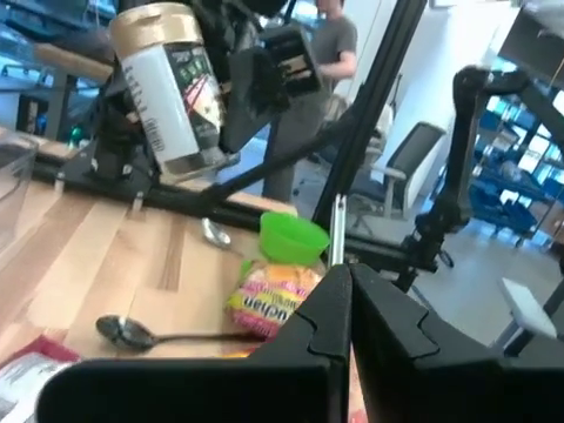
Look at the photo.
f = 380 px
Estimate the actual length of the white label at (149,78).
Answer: ~7.1cm
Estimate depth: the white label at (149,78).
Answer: ~24.6cm
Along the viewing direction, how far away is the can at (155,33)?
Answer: ~24.0cm
